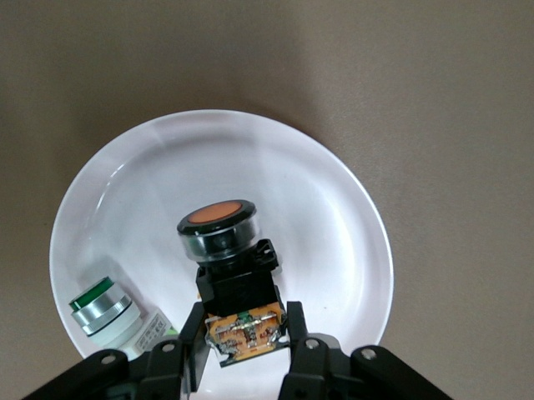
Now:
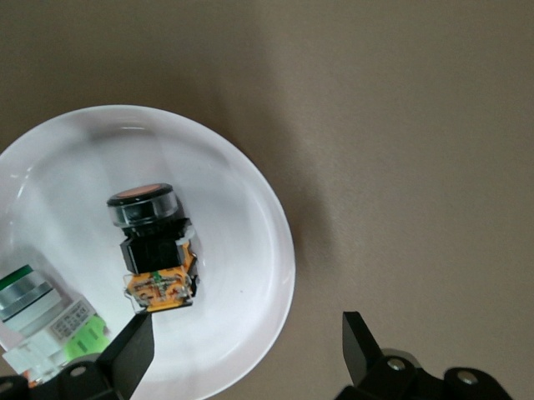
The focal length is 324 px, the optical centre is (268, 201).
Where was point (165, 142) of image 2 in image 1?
[244, 148]
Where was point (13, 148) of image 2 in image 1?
[93, 160]
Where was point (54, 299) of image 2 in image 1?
[135, 314]
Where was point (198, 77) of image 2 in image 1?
[279, 75]
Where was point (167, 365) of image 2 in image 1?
[244, 381]
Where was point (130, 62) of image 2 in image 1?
[205, 62]
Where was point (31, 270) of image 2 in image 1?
[111, 283]
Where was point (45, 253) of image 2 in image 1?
[122, 265]
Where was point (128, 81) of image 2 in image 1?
[204, 83]
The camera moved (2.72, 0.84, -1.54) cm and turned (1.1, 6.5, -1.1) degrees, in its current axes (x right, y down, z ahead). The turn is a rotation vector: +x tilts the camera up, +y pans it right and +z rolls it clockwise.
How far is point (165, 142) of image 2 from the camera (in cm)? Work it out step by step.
In image 1: (244, 148)
Lens distortion: small
With the camera's turn undone = (244, 148) rotated by (-1.1, -6.5, 1.1) degrees = (208, 153)
Shift in x = 208 - 165 = 43 px
Pixels from centre = 208 - 268 = -60 px
Depth = (focal length × move right - pixels from centre × move ahead) / shift = (324 × 2.72 - (-60) × (-1.54)) / 43 = (881.28 - 92.4) / 43 = 788.88 / 43 = 18.3 cm
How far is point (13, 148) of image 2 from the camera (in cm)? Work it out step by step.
In image 1: (93, 160)
Lens distortion: small
With the camera's turn undone = (93, 160) rotated by (-1.1, -6.5, 1.1) degrees = (44, 160)
Shift in x = 44 - 13 = 31 px
Pixels from centre = 44 - 268 = -224 px
Depth = (focal length × move right - pixels from centre × move ahead) / shift = (324 × 2.72 - (-224) × (-1.54)) / 31 = (881.28 - 344.96) / 31 = 536.32 / 31 = 17.3 cm
